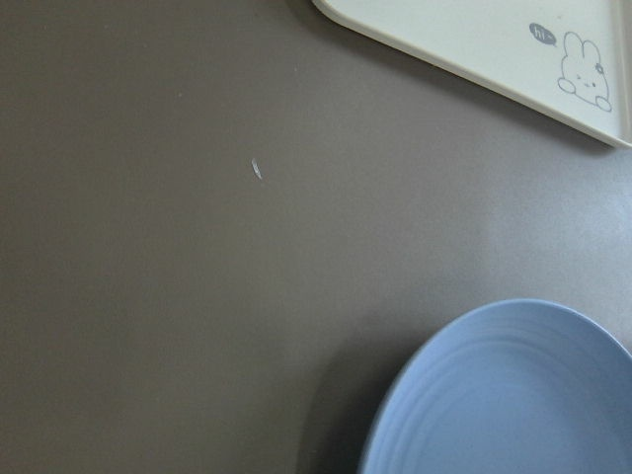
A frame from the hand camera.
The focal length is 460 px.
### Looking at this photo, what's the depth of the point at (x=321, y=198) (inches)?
9.9 inches

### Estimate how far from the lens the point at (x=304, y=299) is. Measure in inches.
9.2 inches

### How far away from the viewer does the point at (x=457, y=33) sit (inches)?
12.6 inches

